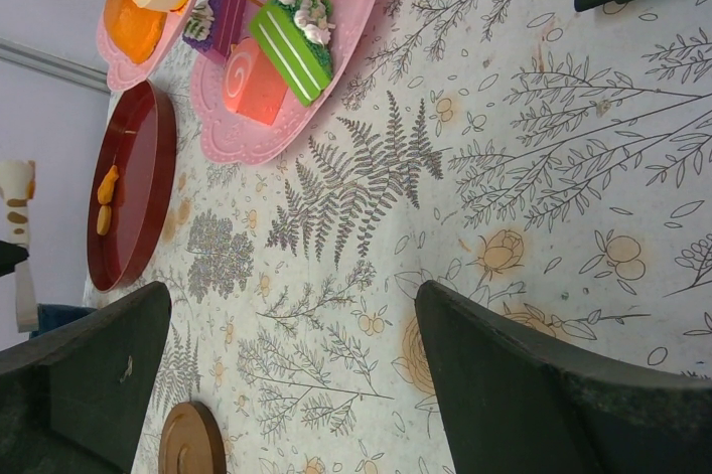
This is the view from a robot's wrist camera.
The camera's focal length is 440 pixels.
Operator: Which way, and how far, should the hand shift sideways to be centered on the orange pastry near [132, 23] in inches? Leave out the unit. Use signs: + is right.
Robot: -4.3
Operator: How far in front of the tool tip does the orange pastry near [132, 23] sit along the tool axis, ignoring sideways offset in inches? Leave out the unit.
Robot: 8.5
